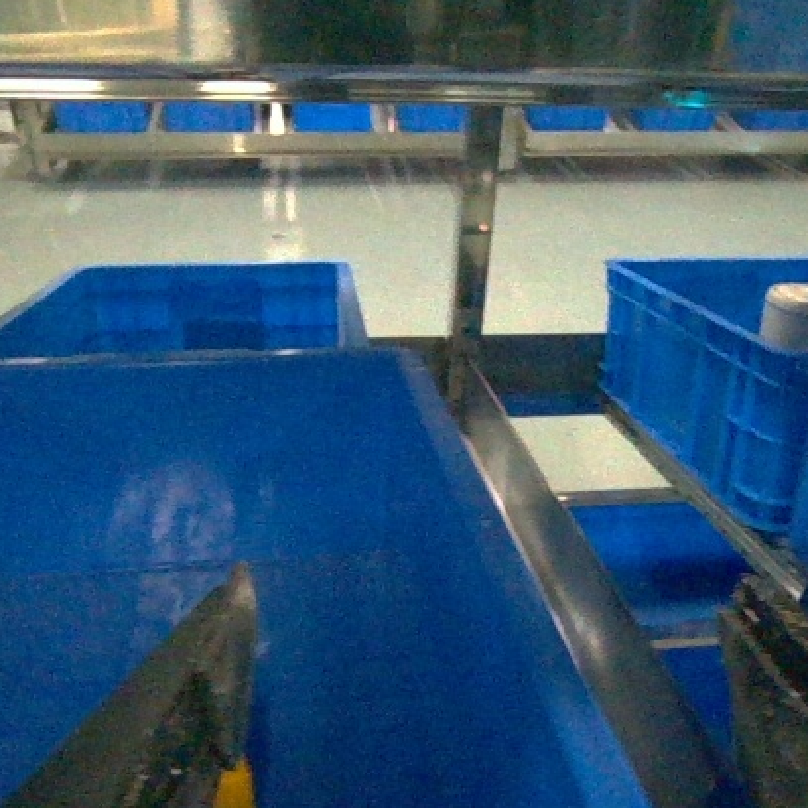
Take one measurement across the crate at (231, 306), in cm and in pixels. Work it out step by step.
Real size ~ 33.2 cm
Edges: (9, 313), (358, 303)
Apparent size = sqrt((358 - 9)**2 + (313 - 303)**2) = 349 px
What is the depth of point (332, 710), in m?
0.48
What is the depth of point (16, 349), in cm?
72.5
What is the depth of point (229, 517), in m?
0.60
